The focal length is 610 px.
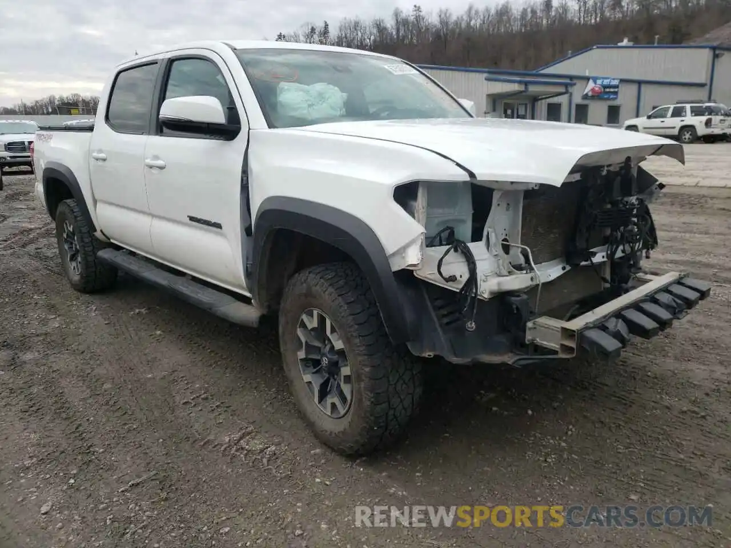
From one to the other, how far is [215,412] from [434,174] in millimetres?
2045

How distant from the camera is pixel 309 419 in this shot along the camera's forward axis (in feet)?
10.6

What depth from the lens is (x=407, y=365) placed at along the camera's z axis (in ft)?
9.37

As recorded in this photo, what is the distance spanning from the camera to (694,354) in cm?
411

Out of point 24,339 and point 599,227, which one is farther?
point 24,339

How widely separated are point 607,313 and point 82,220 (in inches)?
182

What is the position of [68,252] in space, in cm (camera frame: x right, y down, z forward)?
(-293, -21, 605)

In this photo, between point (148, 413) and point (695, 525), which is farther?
point (148, 413)

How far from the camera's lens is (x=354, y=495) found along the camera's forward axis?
9.20 ft

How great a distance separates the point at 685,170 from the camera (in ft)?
45.8

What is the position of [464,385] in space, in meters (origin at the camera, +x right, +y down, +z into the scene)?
(0.61, 0.69, 3.80)

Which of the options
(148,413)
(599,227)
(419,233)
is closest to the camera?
(419,233)

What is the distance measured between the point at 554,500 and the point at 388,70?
2938 mm

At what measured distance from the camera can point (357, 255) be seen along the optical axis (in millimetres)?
2660

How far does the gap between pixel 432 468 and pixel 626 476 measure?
90cm

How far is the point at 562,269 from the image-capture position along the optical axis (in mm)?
2963

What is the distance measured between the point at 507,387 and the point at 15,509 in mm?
2675

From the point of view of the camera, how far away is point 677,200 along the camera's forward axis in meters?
10.2

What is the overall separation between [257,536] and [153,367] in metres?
2.04

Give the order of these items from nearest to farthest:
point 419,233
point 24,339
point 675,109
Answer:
point 419,233
point 24,339
point 675,109

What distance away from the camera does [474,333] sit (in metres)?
2.61

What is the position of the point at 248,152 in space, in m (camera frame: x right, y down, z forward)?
(-0.64, -0.66, 3.33)

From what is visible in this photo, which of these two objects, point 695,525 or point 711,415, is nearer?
point 695,525
